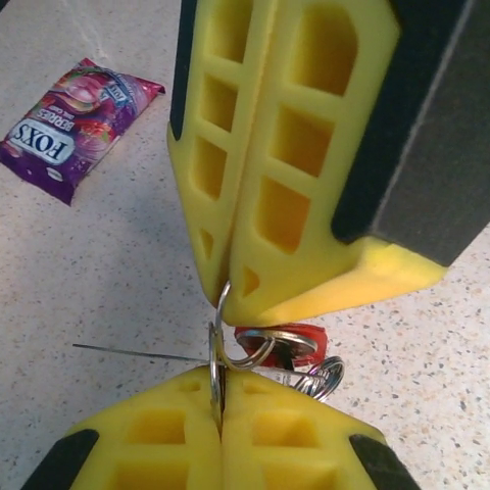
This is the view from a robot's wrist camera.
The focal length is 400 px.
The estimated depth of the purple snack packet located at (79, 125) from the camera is 0.406 meters.
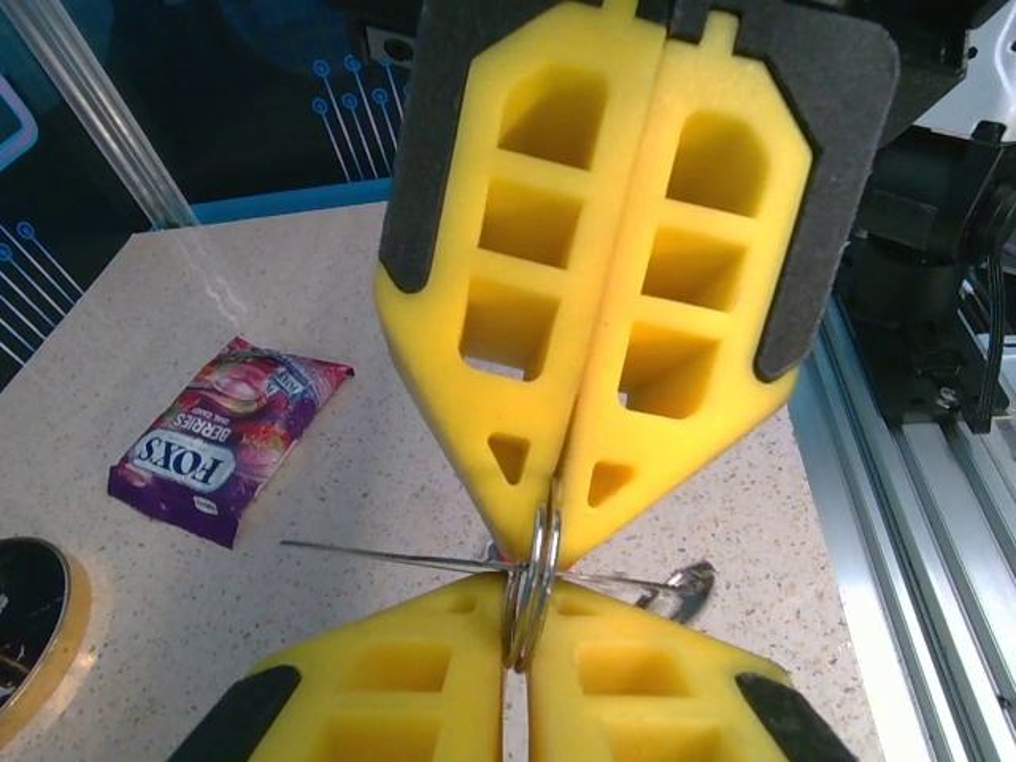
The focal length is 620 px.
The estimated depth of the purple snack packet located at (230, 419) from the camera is 0.463 meters.
